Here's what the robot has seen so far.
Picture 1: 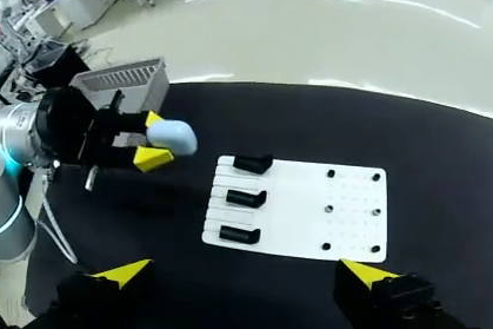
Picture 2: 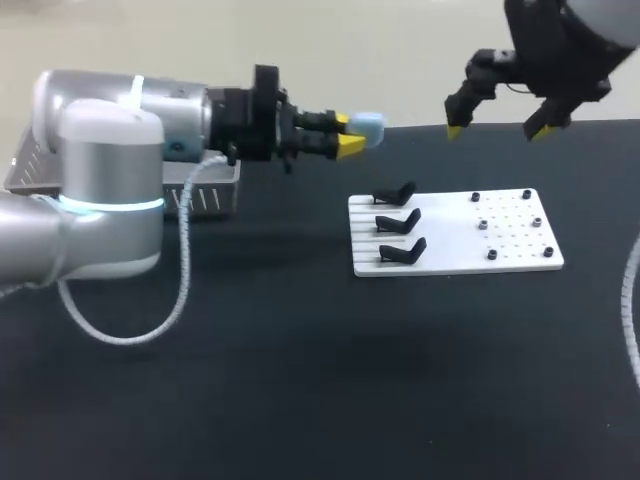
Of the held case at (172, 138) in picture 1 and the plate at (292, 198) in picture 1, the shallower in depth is the held case.
